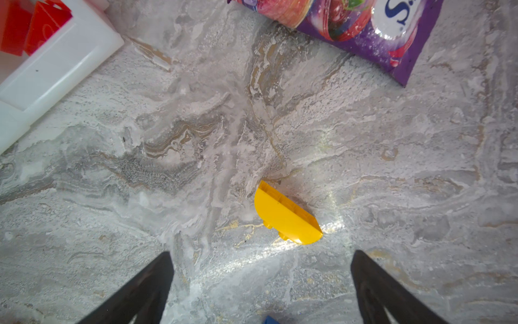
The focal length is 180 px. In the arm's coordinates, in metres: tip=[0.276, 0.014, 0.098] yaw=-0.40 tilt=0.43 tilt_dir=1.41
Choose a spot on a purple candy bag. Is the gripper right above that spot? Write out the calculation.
Purple candy bag: pixel (382, 29)
Spot straight below the gripper: (265, 219)
Gap right in the image ≈ 0.088 m
Gap up in the image ≈ 0.138 m
Image right, in the arm's axes = (cos(yaw), sin(yaw)) = (cos(-0.40), sin(-0.40)) = (0.921, -0.389)
Image up, in the arm's axes = (-sin(yaw), cos(yaw)) = (0.389, 0.921)
Move = gap right × image right + gap up × image up = 0.088 × (0.921, -0.389) + 0.138 × (0.389, 0.921) = (0.135, 0.093) m
Target = tip + move = (0.276, 0.014) + (0.135, 0.093) = (0.411, 0.107) m
Distance to move = √(0.135² + 0.093²) = 0.164 m
Lined up (within 0.02 m)? 0.164 ≥ 0.02, so no
